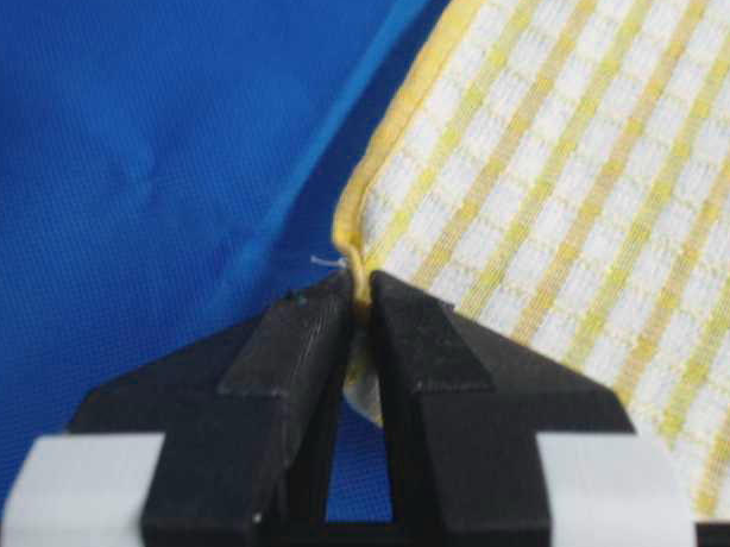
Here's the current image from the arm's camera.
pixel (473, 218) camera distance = 19.1 cm.
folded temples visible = N.
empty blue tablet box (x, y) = Not in view.
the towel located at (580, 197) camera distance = 19.5 cm.
